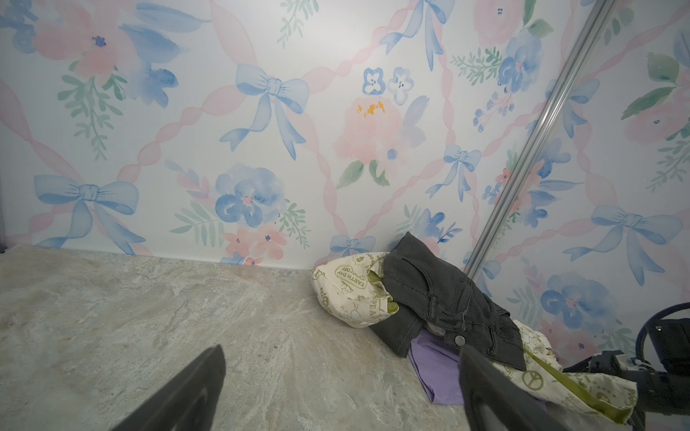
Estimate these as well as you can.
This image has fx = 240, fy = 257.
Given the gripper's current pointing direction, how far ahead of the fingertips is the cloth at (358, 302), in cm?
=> In the gripper's forward direction, the gap from the tips to the cloth at (358, 302) measures 26.5 centimeters.
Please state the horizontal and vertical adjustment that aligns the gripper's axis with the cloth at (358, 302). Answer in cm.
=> To center the cloth at (358, 302) on the tool axis, the gripper moves 3.7 centimeters right and 23.0 centimeters down.
